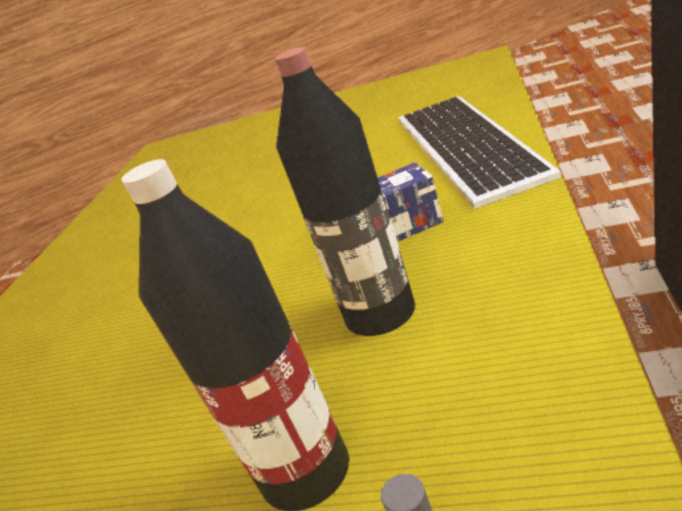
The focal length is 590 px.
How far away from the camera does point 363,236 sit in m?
0.608

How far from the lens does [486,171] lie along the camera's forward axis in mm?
891

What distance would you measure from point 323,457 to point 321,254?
225 millimetres

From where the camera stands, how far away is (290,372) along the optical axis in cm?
45.1

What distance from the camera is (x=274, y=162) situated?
1253mm

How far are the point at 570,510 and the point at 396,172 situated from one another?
522mm

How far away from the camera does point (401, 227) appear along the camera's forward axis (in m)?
0.822

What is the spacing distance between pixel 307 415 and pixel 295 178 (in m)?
0.234

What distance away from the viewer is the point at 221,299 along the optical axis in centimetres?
39.6

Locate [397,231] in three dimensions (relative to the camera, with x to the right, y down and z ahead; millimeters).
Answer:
(79, -34, 823)

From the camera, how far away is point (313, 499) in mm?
501

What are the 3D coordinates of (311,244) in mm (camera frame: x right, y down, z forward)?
(-44, -17, 904)

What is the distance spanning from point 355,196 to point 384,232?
59mm

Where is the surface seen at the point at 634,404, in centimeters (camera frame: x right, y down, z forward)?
(24.9, 12.6, 49.2)

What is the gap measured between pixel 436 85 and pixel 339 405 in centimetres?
94.6

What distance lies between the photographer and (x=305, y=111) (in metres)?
0.556

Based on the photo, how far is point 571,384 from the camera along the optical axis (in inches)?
20.85
